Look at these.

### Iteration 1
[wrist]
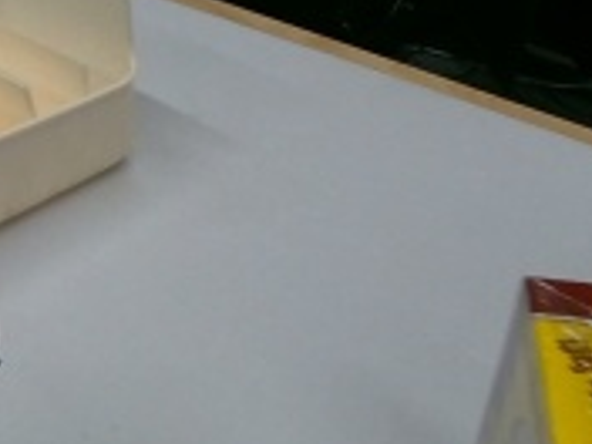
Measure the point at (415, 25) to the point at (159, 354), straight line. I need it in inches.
Somewhere around 72.5 inches.


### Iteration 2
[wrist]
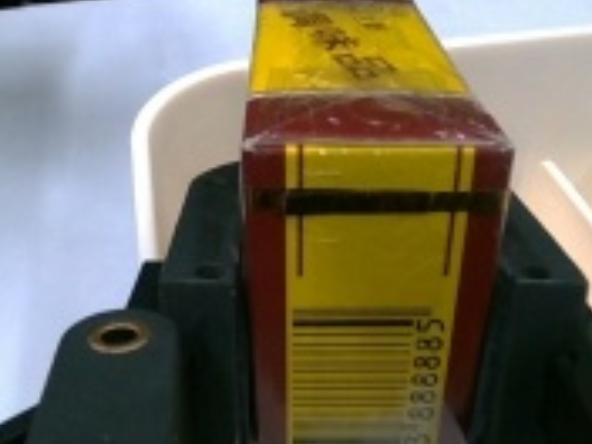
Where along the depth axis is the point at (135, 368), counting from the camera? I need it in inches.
It's 2.6 inches away.

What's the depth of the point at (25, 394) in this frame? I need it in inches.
About 8.0 inches from the camera.

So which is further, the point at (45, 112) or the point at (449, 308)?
The point at (45, 112) is further.


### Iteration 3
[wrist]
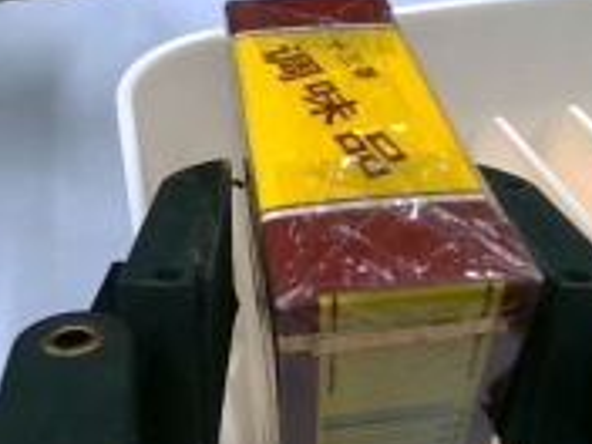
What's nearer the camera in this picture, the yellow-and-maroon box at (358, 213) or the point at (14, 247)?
The closer one is the yellow-and-maroon box at (358, 213).

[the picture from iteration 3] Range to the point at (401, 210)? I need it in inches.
Roughly 2.9 inches.

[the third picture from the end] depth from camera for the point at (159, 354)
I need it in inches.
10.8 inches, roughly.

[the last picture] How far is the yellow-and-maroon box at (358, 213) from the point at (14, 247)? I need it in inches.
Around 8.0 inches, point to point.

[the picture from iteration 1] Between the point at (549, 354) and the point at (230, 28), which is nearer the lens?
It looks like the point at (549, 354) is nearer.

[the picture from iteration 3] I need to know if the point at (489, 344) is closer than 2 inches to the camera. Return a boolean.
false

